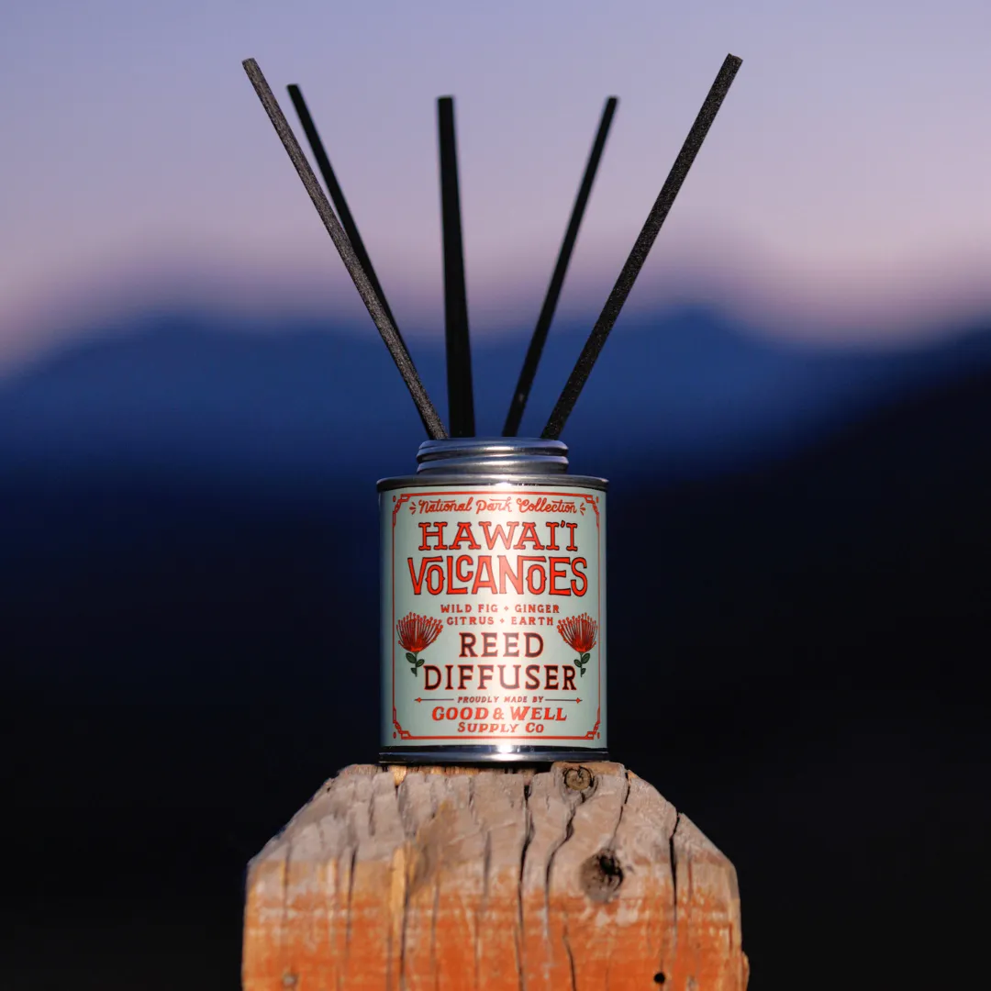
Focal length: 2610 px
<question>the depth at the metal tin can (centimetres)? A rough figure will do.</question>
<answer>Close to 70 centimetres.</answer>
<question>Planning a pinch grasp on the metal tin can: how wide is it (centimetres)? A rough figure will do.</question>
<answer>6 centimetres, roughly.</answer>
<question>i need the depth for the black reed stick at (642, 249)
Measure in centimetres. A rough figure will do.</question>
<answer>Looks like 76 centimetres.</answer>
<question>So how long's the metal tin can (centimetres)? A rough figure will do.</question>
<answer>It's about 9 centimetres long.</answer>
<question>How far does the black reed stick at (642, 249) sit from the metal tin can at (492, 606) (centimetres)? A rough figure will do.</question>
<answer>Just about 13 centimetres.</answer>
